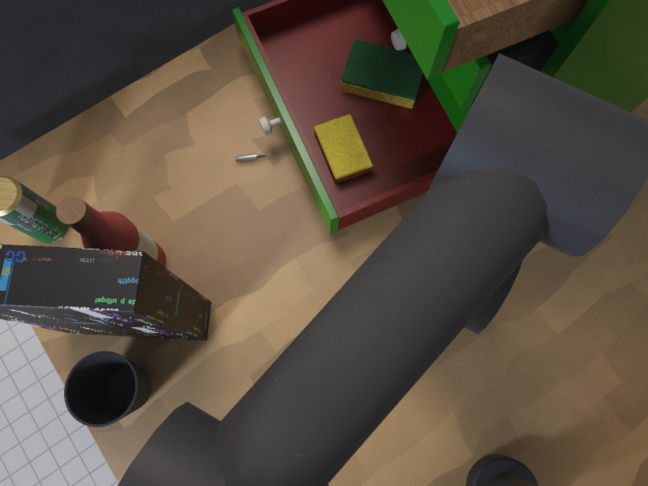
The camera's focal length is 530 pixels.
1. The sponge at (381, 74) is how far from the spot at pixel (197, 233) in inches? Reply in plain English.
distance from the spot at pixel (197, 233) to the sponge at (381, 74) is roughly 14.2 inches
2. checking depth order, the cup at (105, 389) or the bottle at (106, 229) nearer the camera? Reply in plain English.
Comparing the cup at (105, 389) with the bottle at (106, 229), the nearer to the camera is the bottle.
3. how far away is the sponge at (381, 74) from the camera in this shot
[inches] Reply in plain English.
The distance between the lens and the sponge at (381, 74) is 30.9 inches.
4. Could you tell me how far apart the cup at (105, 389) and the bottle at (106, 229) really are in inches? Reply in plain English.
The vector from the cup at (105, 389) to the bottle at (106, 229) has a length of 9.6 inches.
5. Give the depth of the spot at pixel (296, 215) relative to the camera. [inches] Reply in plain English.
The spot at pixel (296, 215) appears at a camera distance of 30.6 inches.
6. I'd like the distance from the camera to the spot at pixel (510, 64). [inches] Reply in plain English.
The distance from the camera to the spot at pixel (510, 64) is 14.2 inches.
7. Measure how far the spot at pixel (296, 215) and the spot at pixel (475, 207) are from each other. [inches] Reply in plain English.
The spot at pixel (296, 215) and the spot at pixel (475, 207) sit about 17.8 inches from each other.
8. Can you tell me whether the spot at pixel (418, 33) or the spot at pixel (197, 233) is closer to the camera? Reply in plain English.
The nearer to the camera, of the spot at pixel (418, 33) and the spot at pixel (197, 233), is the spot at pixel (418, 33).
